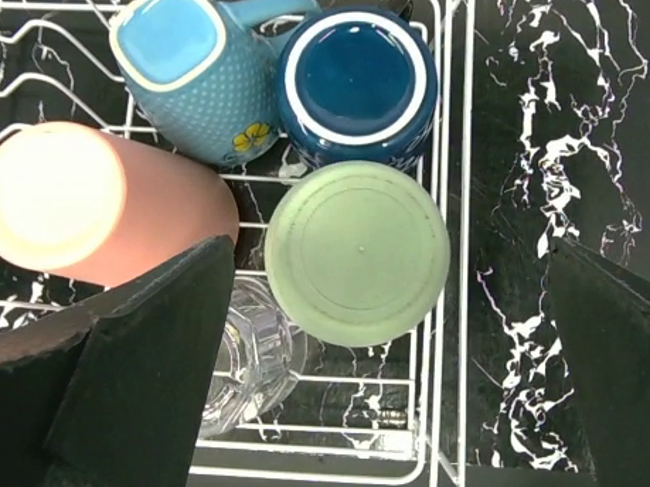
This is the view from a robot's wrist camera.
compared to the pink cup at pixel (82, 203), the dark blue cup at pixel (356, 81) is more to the right in this shot.
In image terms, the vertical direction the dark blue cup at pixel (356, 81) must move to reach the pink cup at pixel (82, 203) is down.
